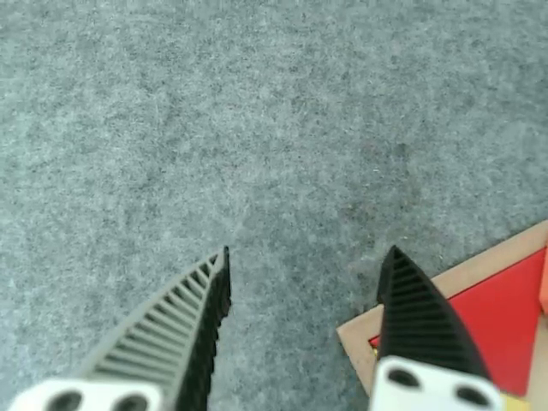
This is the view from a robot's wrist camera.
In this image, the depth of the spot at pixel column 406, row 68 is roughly 21.6cm.
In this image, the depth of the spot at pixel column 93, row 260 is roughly 18.3cm.
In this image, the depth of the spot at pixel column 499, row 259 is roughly 18.3cm.
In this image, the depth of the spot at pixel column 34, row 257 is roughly 18.2cm.
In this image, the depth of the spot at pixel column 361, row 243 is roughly 18.9cm.
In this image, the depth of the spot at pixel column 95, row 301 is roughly 17.8cm.
